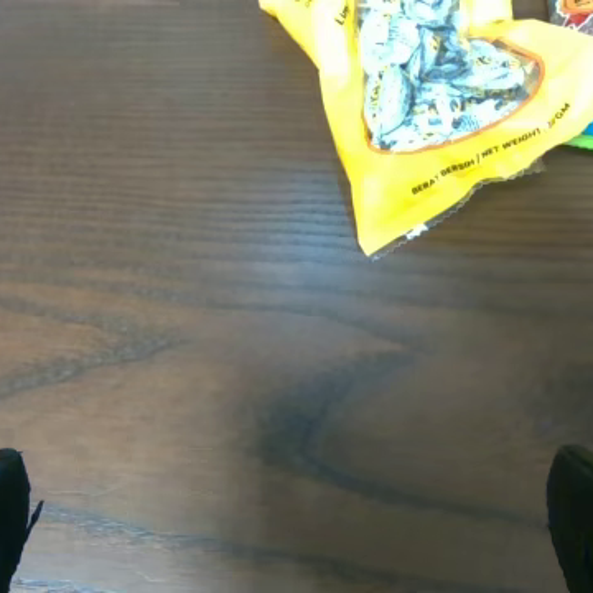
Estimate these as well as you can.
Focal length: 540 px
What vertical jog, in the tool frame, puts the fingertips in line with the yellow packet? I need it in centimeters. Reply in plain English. Viewed through the wrist-mounted camera, the yellow packet is displaced vertically from the gripper's boresight by 5.9 cm up.
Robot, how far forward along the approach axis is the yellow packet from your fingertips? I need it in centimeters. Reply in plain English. In the pointing direction, the distance still to close between the jaws and the yellow packet is 12.8 cm.
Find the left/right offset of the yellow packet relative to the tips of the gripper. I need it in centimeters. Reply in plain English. The horizontal offset in the image from the tool tip to the yellow packet is 6.3 cm to the right.
